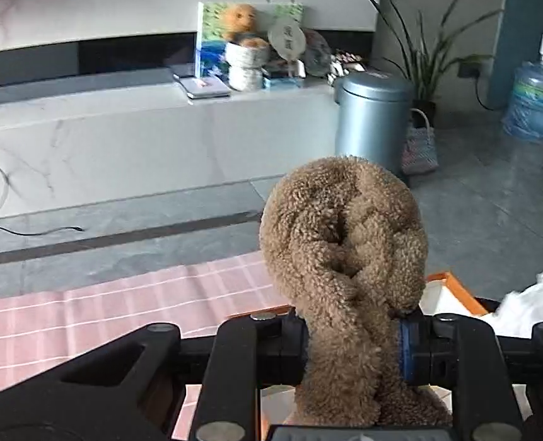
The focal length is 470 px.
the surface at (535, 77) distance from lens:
1.98 metres
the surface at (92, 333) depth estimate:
0.43 metres
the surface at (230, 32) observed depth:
1.60 metres
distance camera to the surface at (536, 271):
1.20 metres
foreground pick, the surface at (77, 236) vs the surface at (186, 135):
the surface at (77, 236)
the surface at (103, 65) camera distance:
1.60 metres
